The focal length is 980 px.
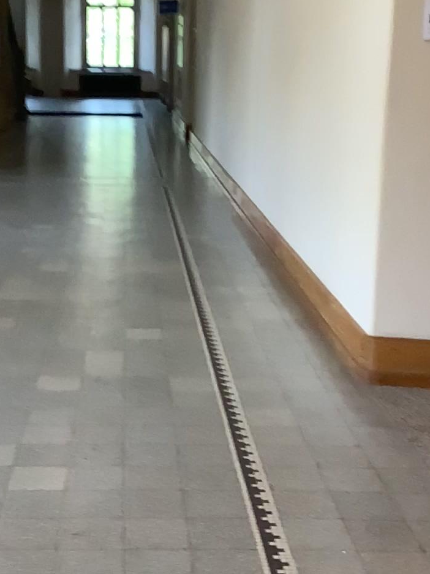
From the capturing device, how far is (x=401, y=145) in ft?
14.2

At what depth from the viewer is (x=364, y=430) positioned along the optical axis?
12.8 feet

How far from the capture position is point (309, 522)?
3.12 m

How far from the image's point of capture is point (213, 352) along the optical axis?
4.68 metres

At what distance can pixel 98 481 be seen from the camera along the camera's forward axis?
335 cm

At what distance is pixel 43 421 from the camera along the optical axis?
12.6 ft

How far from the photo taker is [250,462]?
354 centimetres

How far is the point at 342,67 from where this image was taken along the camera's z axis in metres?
4.74

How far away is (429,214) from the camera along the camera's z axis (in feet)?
14.4
